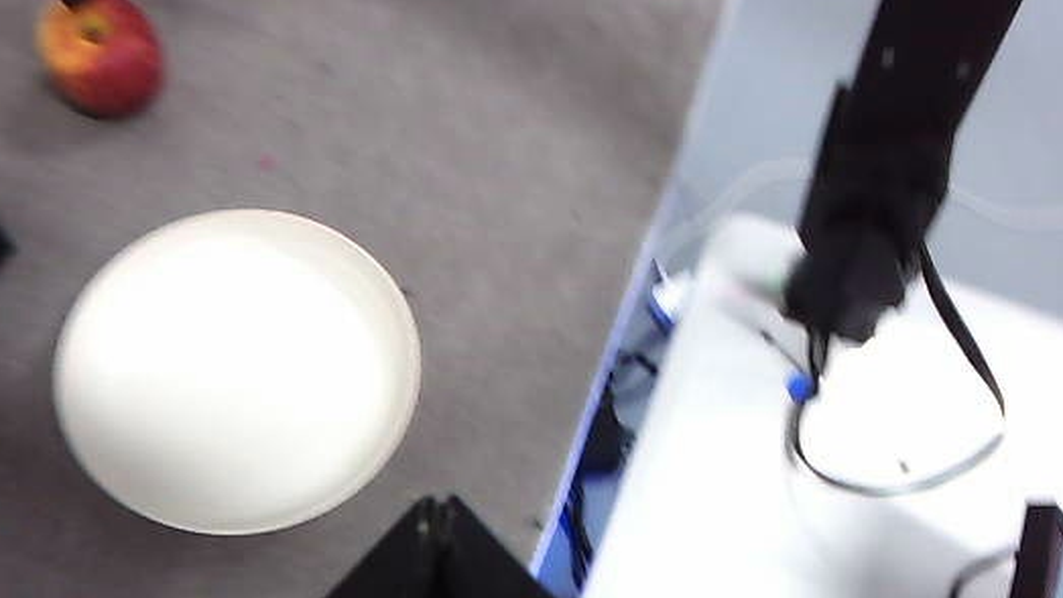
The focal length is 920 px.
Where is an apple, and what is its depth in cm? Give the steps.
Position in the image: (100, 49)
Opposite edges: (46, 65), (158, 47)
Size in the image = √((158 − 46)² + (65 − 47)²) = 113 px
Physical size ≈ 7.0 cm
Distance = focal length × physical size ÷ size in the image = 920 × 7.0 ÷ 113 = 57.0 cm
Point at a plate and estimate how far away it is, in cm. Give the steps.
Position in the image: (240, 365)
Opposite edges: (55, 372), (419, 372)
Size in the image = 419 − 55 = 364 px
Physical size ≈ 20.7 cm
Distance = focal length × physical size ÷ size in the image = 920 × 20.7 ÷ 364 = 52.3 cm
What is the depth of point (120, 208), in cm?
59.6
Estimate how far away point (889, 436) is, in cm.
54.0
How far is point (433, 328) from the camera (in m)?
0.567
